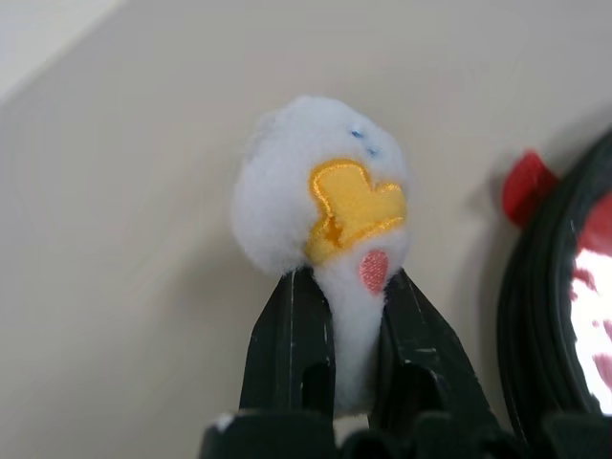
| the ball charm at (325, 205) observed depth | 7.5 cm |
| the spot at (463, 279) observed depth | 15.2 cm |
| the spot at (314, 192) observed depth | 7.6 cm |
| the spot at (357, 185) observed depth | 7.7 cm |
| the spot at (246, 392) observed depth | 6.0 cm |
